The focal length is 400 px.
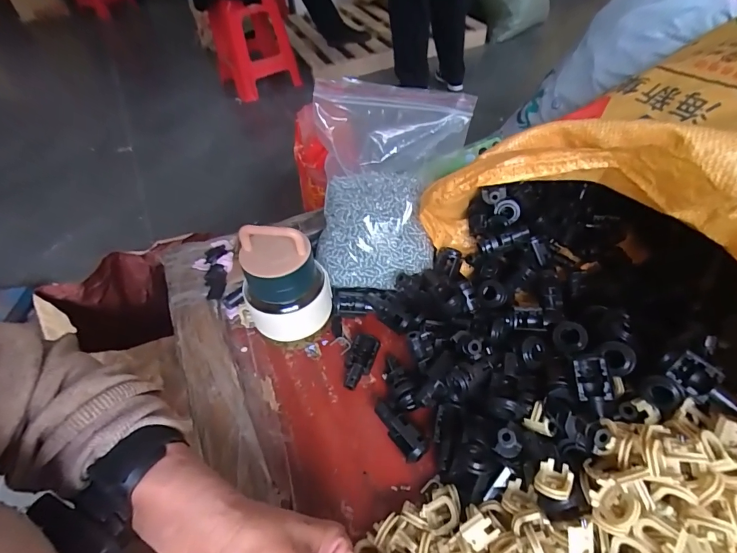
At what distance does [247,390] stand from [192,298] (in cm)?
12.6

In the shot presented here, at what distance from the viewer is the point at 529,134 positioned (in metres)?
0.326

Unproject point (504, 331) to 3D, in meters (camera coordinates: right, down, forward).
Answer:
(0.125, 0.050, 0.361)

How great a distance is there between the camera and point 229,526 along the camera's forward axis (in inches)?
9.16

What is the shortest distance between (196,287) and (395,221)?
0.758 ft

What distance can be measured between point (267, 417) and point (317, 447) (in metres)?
0.055

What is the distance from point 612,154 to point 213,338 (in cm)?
38.6

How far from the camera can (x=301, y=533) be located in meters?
0.239

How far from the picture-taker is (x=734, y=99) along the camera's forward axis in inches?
15.27

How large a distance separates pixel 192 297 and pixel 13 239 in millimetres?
2173

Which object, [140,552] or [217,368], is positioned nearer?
[140,552]

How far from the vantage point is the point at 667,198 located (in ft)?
0.911

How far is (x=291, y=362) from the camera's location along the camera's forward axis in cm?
40.2

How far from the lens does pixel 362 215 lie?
1.282 ft

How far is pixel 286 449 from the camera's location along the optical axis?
346 mm

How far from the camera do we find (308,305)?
370mm

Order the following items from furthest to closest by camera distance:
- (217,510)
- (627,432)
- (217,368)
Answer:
1. (217,368)
2. (627,432)
3. (217,510)

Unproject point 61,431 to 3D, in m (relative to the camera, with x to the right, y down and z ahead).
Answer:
(-0.195, 0.099, 0.263)

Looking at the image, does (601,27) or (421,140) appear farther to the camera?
(601,27)

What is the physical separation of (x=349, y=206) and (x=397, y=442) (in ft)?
0.736

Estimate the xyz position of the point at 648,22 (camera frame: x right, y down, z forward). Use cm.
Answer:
(51.8, -47.0, 72.3)

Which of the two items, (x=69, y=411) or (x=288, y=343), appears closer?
(x=69, y=411)

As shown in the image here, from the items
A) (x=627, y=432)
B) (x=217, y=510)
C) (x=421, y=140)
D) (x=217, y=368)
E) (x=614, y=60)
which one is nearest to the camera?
(x=217, y=510)
